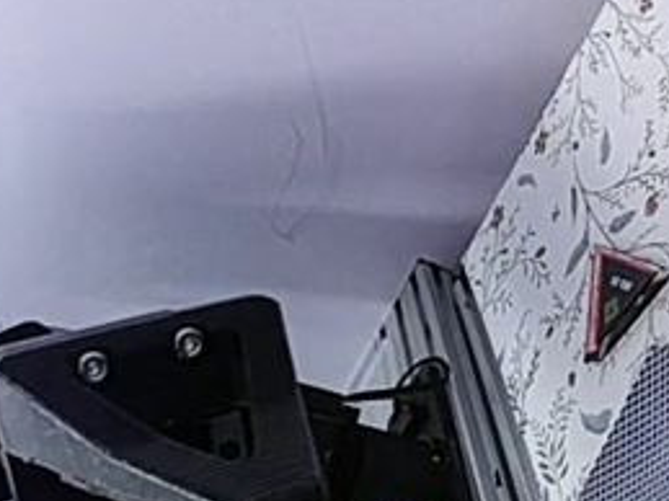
Q1. Compute the depth of the spot at (x=303, y=11) in camera coordinates.
A1. Approx. 24.3in

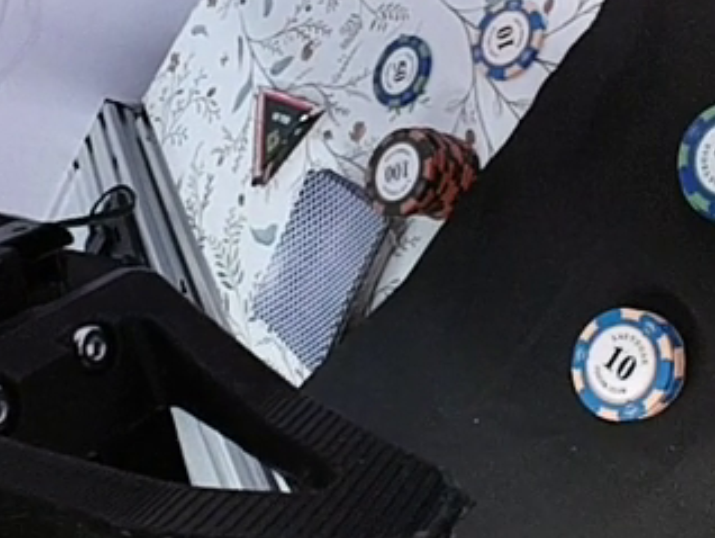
Q2. Compute the depth of the spot at (x=556, y=388) in camera coordinates.
A2. Approx. 11.5in

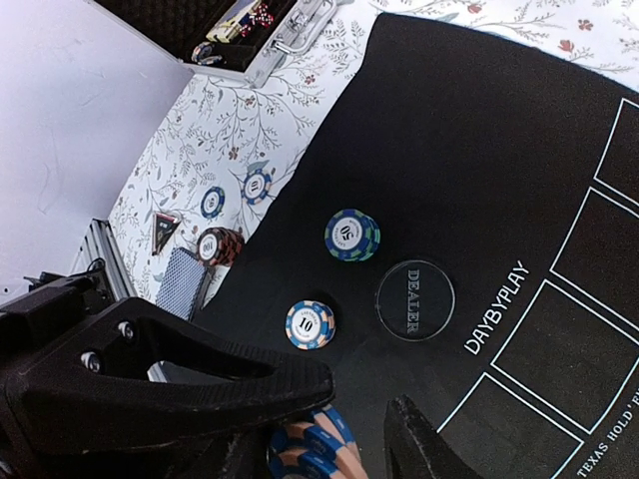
Q3. Compute the depth of the spot at (x=431, y=441) in camera coordinates.
A3. Approx. 2.6in

